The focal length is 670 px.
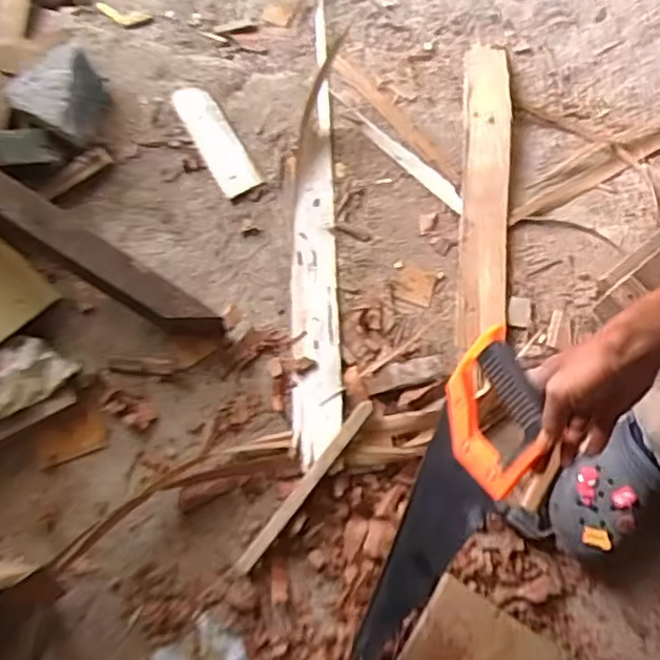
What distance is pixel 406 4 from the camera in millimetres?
1120

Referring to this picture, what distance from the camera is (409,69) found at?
107.3cm

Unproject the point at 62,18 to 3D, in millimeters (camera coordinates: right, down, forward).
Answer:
(-428, -499, 1053)

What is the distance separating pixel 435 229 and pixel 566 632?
552mm

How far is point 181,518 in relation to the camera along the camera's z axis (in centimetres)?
86.6

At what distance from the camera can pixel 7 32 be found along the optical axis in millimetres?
1017

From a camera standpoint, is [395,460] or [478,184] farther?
[478,184]

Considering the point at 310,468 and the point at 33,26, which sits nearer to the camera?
the point at 310,468

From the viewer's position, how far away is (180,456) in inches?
35.04

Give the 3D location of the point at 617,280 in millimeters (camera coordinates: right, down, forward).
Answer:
(376, -66, 883)

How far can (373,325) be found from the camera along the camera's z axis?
93.5cm

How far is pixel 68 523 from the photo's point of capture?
34.06 inches

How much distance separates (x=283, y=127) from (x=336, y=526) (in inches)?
22.92

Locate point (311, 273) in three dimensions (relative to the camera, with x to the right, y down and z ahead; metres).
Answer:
(-0.026, -0.081, 0.960)

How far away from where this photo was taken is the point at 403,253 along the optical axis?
97.0 centimetres

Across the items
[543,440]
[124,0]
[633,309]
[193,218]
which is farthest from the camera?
[124,0]

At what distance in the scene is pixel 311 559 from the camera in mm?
859

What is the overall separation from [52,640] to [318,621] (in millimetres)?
326

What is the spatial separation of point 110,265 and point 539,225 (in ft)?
1.983

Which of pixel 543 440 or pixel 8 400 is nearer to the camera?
pixel 543 440

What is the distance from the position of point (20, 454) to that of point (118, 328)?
20.9 cm

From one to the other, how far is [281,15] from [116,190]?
1.375 ft

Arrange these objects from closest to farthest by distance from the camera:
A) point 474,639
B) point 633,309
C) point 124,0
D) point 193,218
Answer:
point 633,309, point 474,639, point 193,218, point 124,0
